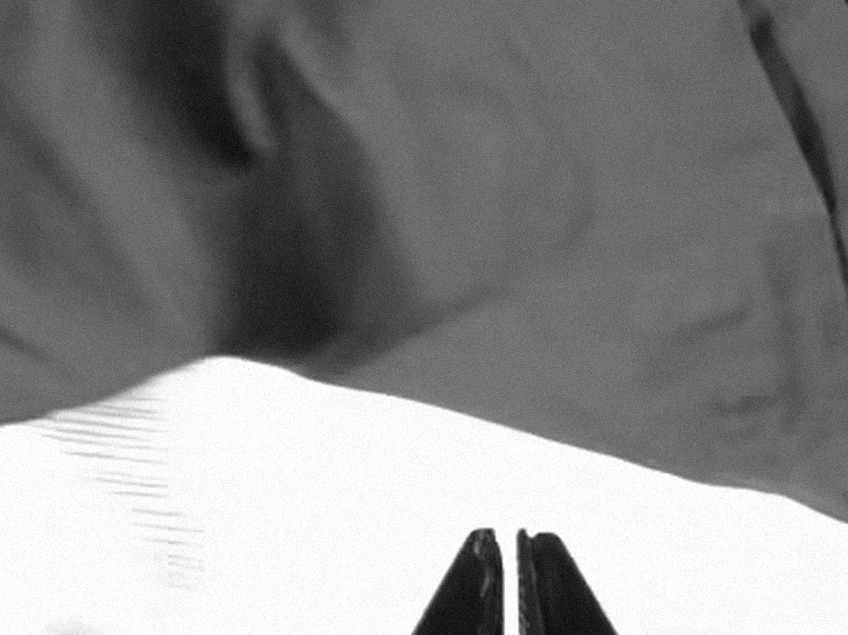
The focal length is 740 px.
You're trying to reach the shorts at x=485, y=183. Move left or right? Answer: Left.
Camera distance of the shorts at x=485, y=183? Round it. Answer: ~0.22 m.
